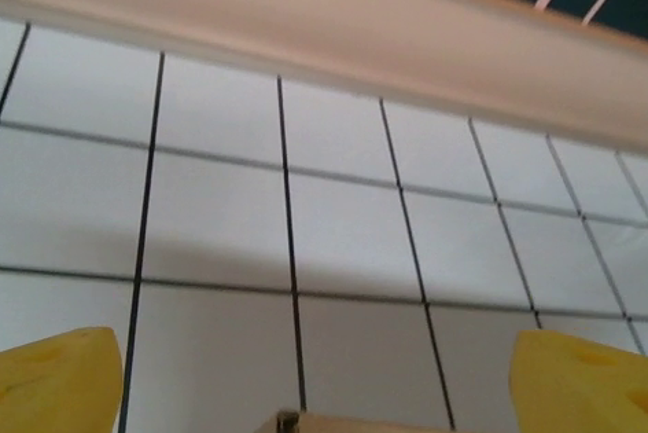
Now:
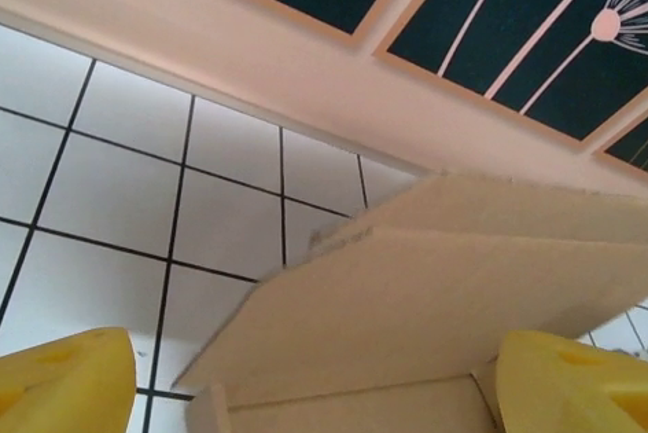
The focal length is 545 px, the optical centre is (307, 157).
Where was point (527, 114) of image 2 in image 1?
[594, 22]
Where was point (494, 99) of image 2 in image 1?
[550, 7]
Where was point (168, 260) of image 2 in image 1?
[135, 279]
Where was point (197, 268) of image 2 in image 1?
[176, 285]
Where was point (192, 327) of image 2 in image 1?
[173, 368]
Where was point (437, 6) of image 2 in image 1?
out of view
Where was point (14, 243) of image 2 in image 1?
out of view
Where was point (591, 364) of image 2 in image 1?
on the gripper
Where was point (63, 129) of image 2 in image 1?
out of view
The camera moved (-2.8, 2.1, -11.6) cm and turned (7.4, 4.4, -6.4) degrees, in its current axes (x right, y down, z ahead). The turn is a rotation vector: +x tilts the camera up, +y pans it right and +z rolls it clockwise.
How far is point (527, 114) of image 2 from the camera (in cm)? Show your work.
Same point in image 1: (594, 22)
Lens distortion: small
With the camera's turn undone = (594, 22) rotated by (-7.4, -4.4, 6.4) degrees = (546, 127)
Shift in x = 546 − 527 = 19 px
Pixels from centre = 546 − 307 = 239 px
Depth = (focal length × move right − pixels from centre × move ahead) ÷ shift = (545 × (-2.8) − 239 × (-11.6)) ÷ 19 = (-1526 − (-2772.4)) ÷ 19 = 1246.4 ÷ 19 = 65.6 cm
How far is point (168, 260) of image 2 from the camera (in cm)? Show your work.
Same point in image 1: (135, 279)
Lens distortion: small
With the camera's turn undone = (135, 279) rotated by (-7.4, -4.4, 6.4) degrees = (63, 336)
Shift in x = 63 − 168 = -105 px
Pixels from centre = 63 − 307 = -244 px
Depth = (focal length × move right − pixels from centre × move ahead) ÷ shift = (545 × (-2.8) − (-244) × (-11.6)) ÷ (-105) = (-1526 − 2830.4) ÷ (-105) = -4356.4 ÷ (-105) = 41.5 cm
